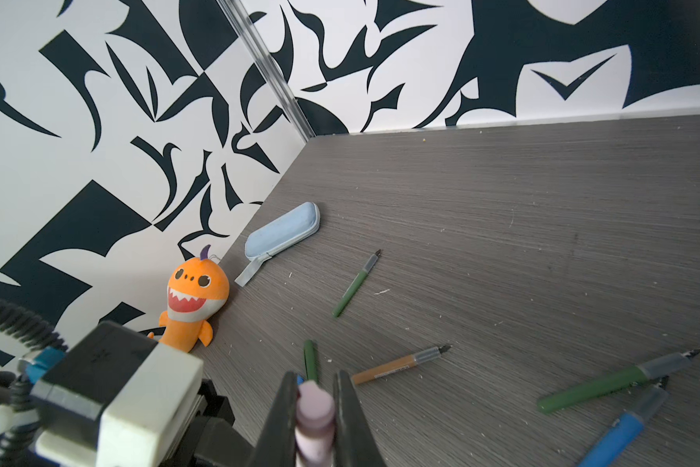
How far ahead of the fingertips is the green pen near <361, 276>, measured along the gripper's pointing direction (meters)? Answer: ~0.279 meters.
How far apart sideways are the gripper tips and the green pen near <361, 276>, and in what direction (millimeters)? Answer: Right 65 millimeters.
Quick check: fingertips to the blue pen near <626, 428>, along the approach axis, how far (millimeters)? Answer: ~60 millimeters.
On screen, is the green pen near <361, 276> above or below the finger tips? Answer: Above.
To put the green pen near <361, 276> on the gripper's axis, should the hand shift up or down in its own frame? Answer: Down.
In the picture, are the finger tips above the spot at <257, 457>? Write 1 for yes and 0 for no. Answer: 1.
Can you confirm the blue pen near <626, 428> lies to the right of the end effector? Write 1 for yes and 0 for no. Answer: 1
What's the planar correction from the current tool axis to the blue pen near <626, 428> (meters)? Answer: Right 0.238 meters, down 0.129 meters.
